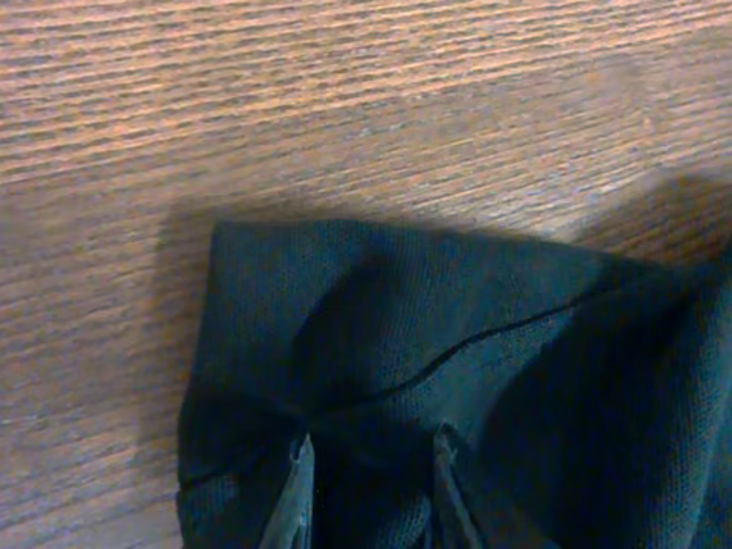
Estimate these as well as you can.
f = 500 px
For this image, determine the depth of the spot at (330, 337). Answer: 4 in
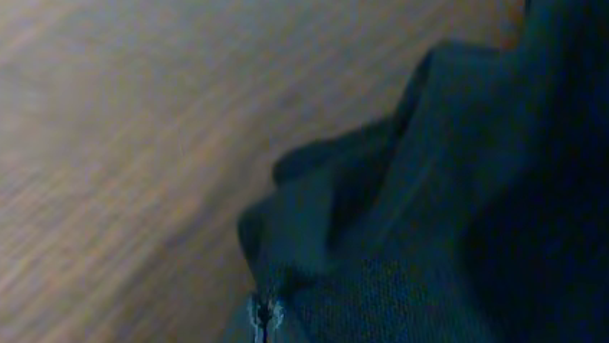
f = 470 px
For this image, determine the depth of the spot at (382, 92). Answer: 6 in
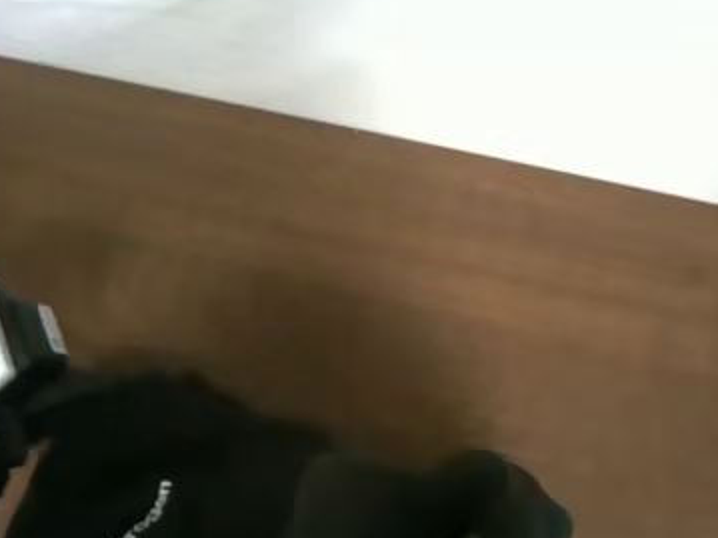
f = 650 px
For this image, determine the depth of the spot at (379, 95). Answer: 21 in
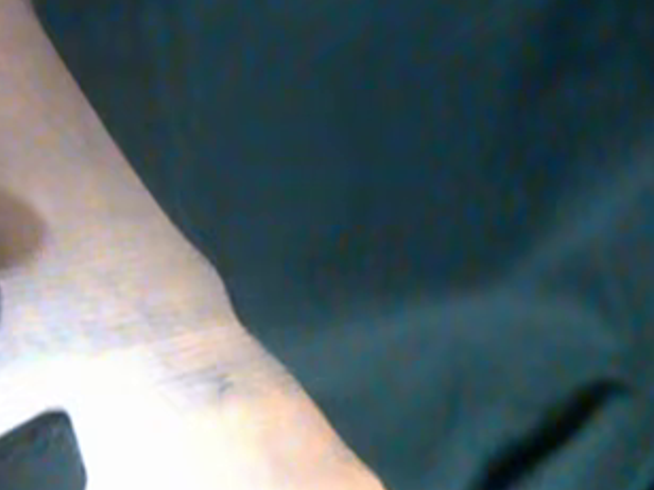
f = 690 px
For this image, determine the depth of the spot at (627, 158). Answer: 9 in
